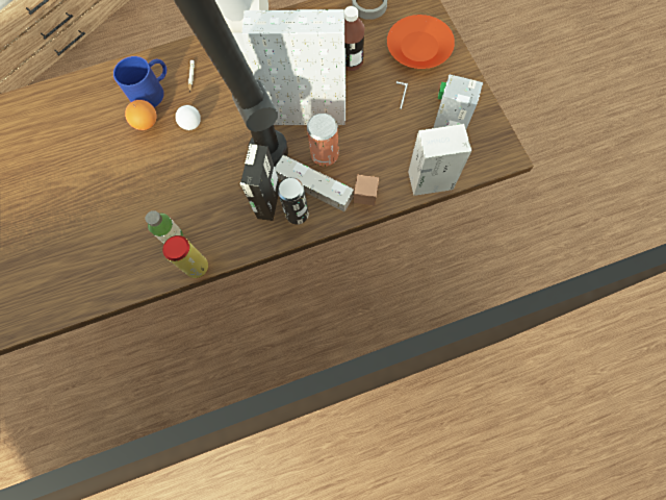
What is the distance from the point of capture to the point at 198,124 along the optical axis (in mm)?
1118

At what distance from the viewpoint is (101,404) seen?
64.84 inches

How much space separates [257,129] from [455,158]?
403mm

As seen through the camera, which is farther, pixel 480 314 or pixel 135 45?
pixel 135 45

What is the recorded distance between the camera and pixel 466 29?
2.12m

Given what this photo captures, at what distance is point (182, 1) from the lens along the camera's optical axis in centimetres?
64.2

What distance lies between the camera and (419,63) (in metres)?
1.17

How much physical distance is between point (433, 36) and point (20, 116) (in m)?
1.07

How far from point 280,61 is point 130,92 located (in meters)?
0.41

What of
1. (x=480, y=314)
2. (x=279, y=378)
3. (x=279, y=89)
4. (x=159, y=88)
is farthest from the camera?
(x=279, y=378)

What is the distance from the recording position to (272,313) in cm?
173.1

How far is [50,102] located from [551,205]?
1.72 meters

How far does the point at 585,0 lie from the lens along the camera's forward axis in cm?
214.8

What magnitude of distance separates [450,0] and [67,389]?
230.5 cm

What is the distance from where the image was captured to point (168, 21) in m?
2.19

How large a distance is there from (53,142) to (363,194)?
778 mm

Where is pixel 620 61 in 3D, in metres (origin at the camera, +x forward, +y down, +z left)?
(2.033, -0.824, -1.262)

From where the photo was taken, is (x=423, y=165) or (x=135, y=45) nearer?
(x=423, y=165)

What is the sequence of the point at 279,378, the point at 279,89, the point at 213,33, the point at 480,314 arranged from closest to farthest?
the point at 480,314
the point at 213,33
the point at 279,89
the point at 279,378

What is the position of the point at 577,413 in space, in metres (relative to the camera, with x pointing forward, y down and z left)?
(1.584, 0.557, -0.834)

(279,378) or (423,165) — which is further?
(279,378)

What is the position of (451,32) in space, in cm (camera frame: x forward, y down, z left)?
(117.8, -55.1, -30.0)

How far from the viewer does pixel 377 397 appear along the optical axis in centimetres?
162.3
